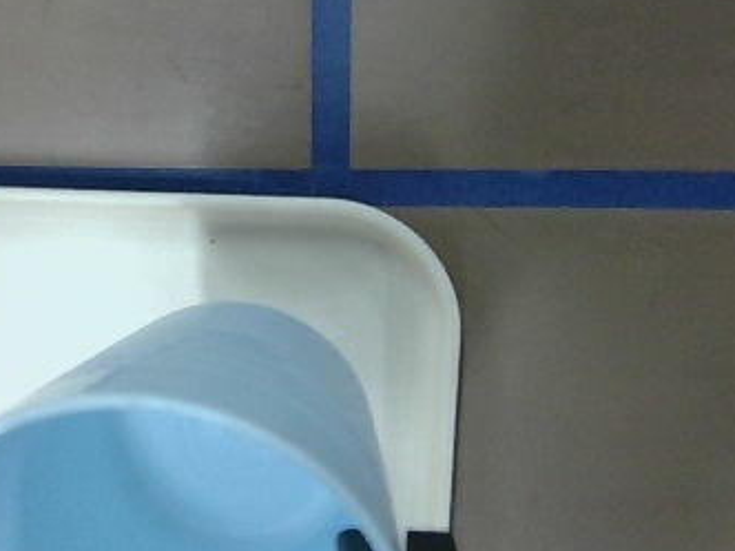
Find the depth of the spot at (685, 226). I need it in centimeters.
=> 26.6 cm.
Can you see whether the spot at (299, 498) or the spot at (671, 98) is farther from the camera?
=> The spot at (671, 98).
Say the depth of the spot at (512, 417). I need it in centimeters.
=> 28.1 cm.
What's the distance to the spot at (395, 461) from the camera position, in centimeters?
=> 28.1 cm.
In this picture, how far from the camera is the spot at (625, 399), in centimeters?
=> 27.9 cm.
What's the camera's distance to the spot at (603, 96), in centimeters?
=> 25.8 cm.
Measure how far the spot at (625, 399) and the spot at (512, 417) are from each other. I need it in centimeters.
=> 3.0 cm.
